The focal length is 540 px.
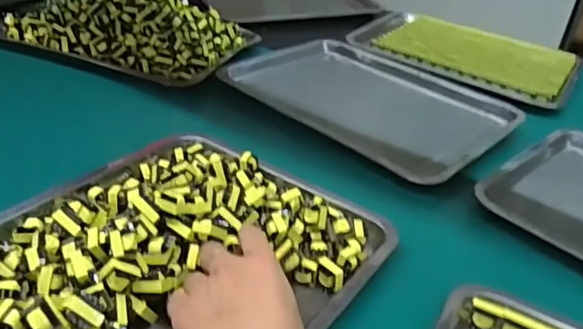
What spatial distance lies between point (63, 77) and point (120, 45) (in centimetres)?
10.3

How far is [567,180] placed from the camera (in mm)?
708

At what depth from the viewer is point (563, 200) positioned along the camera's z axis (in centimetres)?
67.7

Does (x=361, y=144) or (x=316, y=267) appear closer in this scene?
(x=316, y=267)

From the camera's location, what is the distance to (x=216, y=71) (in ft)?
2.670

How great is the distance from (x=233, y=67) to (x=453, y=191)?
39.1 centimetres

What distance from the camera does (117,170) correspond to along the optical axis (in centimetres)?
58.1

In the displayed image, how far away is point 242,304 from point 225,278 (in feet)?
0.100

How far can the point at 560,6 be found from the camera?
253.8cm

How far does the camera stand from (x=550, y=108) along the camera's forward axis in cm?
87.2

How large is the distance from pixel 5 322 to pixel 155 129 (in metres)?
0.425

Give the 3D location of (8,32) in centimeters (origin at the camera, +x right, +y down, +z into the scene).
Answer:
(-45.7, -21.3, 87.1)

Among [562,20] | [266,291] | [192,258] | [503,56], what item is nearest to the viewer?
[266,291]

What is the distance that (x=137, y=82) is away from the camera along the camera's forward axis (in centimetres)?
78.5

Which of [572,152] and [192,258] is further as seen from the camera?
[572,152]

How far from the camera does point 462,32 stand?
1.103m

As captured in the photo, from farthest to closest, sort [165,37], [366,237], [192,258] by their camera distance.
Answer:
[165,37], [366,237], [192,258]

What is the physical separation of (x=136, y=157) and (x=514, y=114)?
0.542m

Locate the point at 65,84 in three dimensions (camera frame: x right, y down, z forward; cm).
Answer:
(-32.1, -11.2, 76.5)

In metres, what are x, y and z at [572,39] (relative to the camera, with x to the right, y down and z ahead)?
(1.337, -0.594, 2.572)

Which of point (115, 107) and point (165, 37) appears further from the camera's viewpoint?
point (165, 37)

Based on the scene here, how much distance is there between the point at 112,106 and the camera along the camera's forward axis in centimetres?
75.1

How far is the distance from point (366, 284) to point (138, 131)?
413 mm
